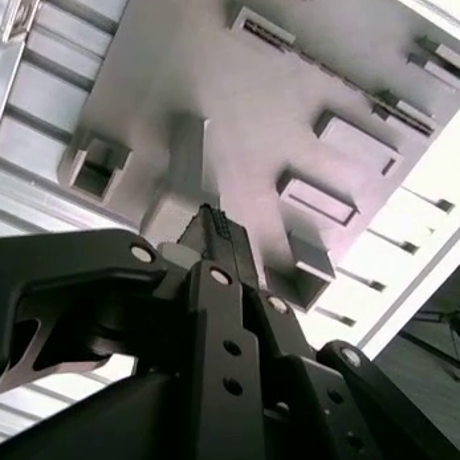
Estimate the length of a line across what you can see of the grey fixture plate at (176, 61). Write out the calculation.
Physical span ≈ 21.6 cm
Edges: (114, 40), (411, 167)
Apparent span = √((411 − 114)² + (167 − 40)²) = 323 px
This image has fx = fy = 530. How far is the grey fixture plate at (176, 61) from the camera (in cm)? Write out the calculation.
Distance = focal length × physical span / apparent span = 530 × 21.6 / 323 = 35.4 cm
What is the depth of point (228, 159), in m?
0.363
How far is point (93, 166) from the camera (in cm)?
35.7
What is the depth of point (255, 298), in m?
0.131
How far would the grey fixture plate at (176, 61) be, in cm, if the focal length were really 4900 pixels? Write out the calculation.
Distance = focal length × physical span / apparent span = 4900 × 21.6 / 323 = 327.7 cm
